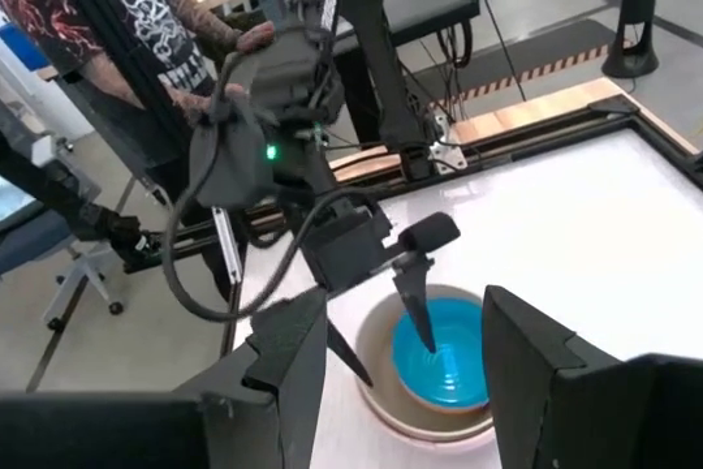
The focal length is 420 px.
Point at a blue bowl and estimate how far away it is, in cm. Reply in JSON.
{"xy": [441, 377], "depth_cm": 43.9}
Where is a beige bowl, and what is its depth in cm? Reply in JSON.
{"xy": [461, 429], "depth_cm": 41.2}
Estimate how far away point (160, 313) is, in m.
2.038
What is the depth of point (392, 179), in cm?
82.4
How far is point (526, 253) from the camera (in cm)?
61.6
